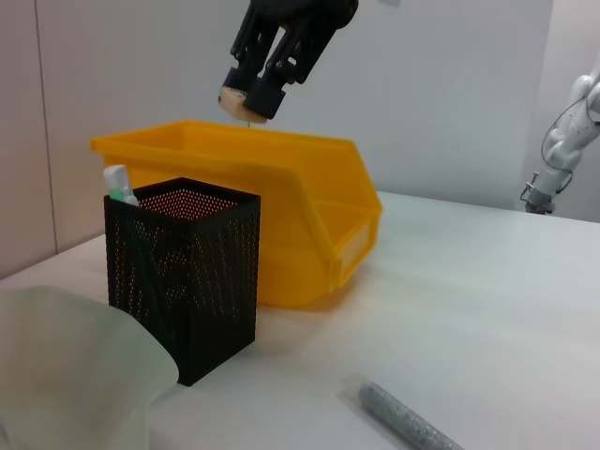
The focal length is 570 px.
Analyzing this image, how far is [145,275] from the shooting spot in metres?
0.35

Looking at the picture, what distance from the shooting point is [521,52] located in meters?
0.73

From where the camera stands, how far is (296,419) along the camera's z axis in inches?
12.99

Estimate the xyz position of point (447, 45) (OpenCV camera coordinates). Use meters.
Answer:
(0.202, -0.240, 0.759)

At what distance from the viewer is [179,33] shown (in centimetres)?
67.6

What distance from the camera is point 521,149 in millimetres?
770

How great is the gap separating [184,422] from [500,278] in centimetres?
34.1

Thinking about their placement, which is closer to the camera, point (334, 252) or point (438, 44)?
point (334, 252)

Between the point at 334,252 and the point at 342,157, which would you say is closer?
the point at 334,252

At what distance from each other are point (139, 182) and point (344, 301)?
0.640 ft

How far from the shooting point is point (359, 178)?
20.61 inches

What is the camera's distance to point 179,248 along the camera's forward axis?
1.074 feet

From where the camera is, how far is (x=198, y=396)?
0.35 metres

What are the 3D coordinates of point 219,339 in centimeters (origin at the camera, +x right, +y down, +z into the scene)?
(-4.8, 7.3, 37.1)

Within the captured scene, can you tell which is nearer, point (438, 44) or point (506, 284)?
point (506, 284)

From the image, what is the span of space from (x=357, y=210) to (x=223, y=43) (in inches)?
14.69

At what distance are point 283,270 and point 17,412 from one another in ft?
0.66
